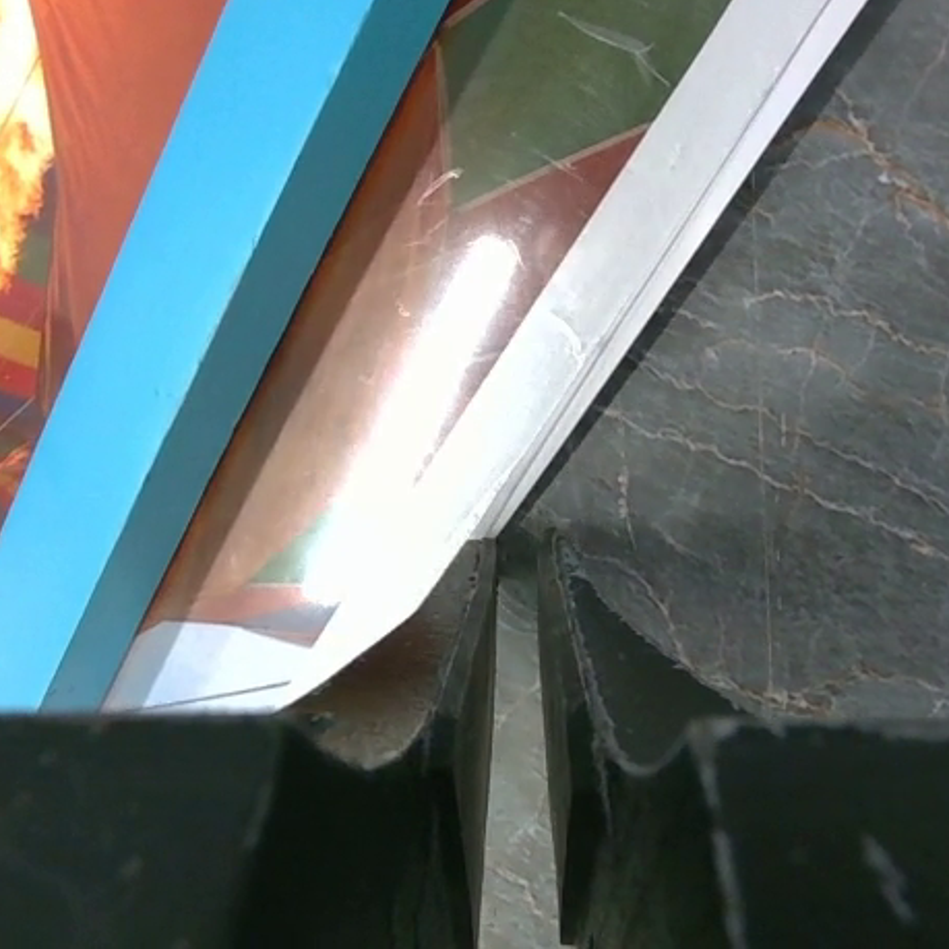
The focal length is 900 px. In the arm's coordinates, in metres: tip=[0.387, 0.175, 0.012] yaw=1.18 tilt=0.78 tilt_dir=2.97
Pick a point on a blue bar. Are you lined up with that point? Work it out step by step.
Blue bar: pixel (321, 29)
Going straight down, the gripper lands at: (524, 548)
Offset right in the image ≈ -0.024 m
Offset up in the image ≈ 0.079 m
Image right, in the arm's axes = (cos(yaw), sin(yaw)) = (cos(1.18), sin(1.18)) = (0.381, 0.925)
Image up, in the arm's axes = (-sin(yaw), cos(yaw)) = (-0.925, 0.381)
Move = offset right · image right + offset up · image up = -0.024 · (0.381, 0.925) + 0.079 · (-0.925, 0.381) = (-0.082, 0.008) m
Goal = tip + move = (0.387, 0.175) + (-0.082, 0.008) = (0.305, 0.183) m
Distance to move = √((-0.082)² + 0.008²) = 0.082 m
Lined up (within 0.02 m)? 0.082 ≥ 0.02, so no
